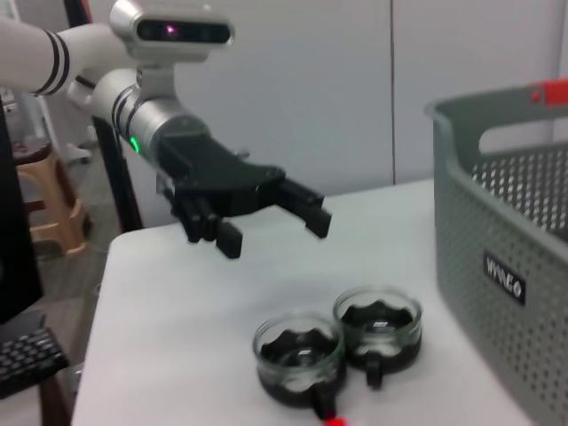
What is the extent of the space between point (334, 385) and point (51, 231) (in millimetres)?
2250

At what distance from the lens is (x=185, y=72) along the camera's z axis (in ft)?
2.39

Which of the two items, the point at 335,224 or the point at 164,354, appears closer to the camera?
the point at 164,354

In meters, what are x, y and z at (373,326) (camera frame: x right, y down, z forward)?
(0.077, 0.102, 0.497)

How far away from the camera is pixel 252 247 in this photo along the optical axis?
692 mm

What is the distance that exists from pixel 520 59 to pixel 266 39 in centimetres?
36.7

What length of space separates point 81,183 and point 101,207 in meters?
0.47

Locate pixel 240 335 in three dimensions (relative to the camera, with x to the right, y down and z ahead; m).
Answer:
(-0.049, 0.117, 0.530)

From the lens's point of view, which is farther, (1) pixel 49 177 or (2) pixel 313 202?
(1) pixel 49 177

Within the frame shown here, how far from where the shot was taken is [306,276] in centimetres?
61.2

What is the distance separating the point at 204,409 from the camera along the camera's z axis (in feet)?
1.47

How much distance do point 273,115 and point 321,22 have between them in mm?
141

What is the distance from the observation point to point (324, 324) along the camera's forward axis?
1.529ft

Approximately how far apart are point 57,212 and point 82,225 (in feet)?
0.72

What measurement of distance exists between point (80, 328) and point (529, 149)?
1.70 m

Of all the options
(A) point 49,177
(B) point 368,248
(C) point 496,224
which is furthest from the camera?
(A) point 49,177

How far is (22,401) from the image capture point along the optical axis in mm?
780

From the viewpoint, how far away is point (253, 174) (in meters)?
0.42

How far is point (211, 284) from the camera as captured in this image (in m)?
0.62

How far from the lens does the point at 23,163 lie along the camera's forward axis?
2.29 meters

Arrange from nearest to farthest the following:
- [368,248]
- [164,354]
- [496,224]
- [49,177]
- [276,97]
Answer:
[496,224], [164,354], [368,248], [276,97], [49,177]

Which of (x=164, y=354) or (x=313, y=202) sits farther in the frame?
(x=164, y=354)

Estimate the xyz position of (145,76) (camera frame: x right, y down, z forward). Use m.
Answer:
(-0.121, -0.117, 0.455)
